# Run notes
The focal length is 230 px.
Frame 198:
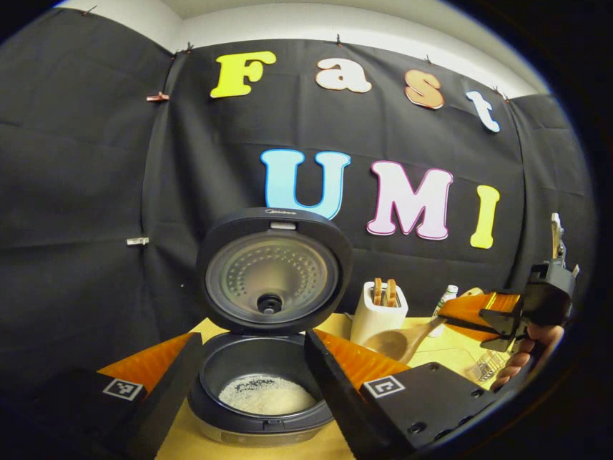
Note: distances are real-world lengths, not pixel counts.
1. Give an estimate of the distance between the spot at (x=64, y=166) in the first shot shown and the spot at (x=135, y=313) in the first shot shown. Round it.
About 29 inches
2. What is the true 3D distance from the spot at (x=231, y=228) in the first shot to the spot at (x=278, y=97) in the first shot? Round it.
About 32 inches
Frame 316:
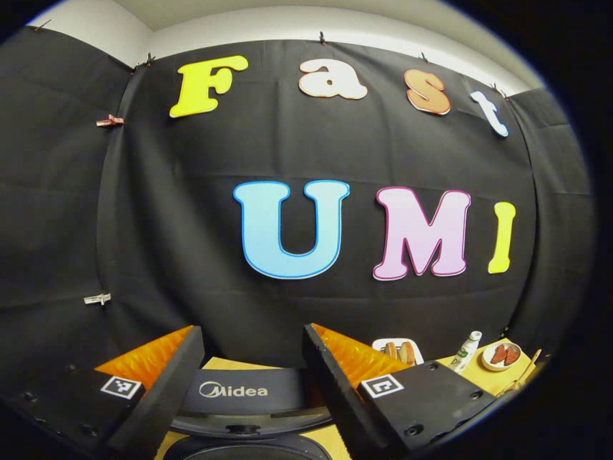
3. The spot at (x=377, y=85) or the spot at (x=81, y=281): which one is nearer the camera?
The spot at (x=81, y=281)
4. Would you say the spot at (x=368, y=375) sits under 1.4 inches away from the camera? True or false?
False
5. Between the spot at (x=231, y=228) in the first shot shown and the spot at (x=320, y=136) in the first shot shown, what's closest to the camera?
The spot at (x=231, y=228) in the first shot shown
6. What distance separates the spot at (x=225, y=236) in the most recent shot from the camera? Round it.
About 25 inches
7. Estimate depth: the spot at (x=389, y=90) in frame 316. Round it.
About 25 inches
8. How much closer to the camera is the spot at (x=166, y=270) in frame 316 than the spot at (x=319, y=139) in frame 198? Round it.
8 inches
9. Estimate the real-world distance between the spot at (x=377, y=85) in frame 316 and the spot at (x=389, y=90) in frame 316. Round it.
About 2 inches
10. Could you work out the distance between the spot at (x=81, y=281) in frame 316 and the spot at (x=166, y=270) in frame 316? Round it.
About 12 inches
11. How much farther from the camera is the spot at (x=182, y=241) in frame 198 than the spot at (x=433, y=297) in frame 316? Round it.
7 inches
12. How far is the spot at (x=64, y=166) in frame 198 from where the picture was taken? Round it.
About 14 inches
